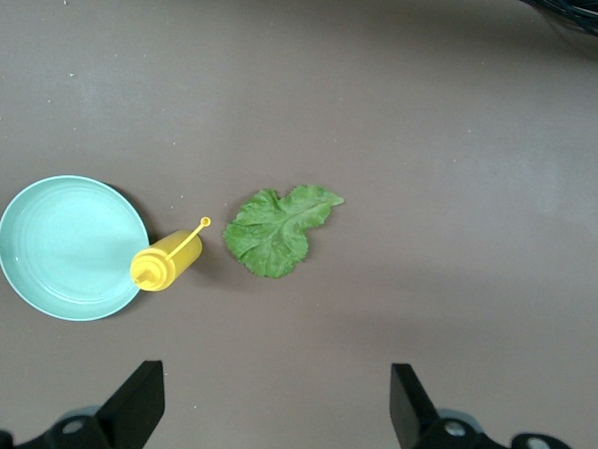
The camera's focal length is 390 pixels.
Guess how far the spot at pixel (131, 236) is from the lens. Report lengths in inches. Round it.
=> Somewhere near 21 inches.
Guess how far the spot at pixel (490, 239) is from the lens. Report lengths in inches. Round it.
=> Somewhere near 22 inches.
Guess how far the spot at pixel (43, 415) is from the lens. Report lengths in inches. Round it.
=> Somewhere near 23 inches.
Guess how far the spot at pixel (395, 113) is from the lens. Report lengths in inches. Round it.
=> Somewhere near 21 inches.
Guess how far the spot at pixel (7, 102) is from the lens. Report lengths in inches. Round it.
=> Somewhere near 20 inches.
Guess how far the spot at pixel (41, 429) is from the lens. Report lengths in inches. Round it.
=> Somewhere near 23 inches.
